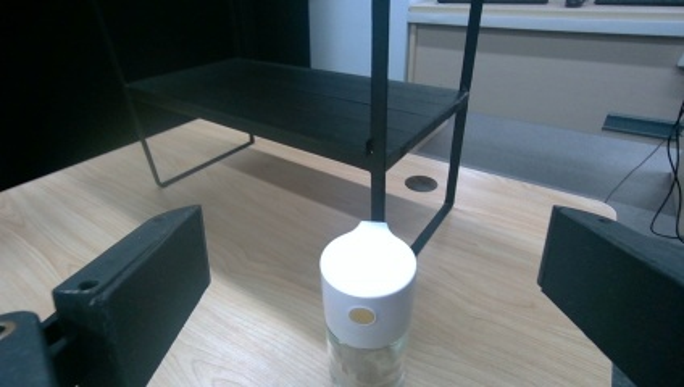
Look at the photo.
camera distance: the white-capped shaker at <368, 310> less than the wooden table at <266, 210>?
yes

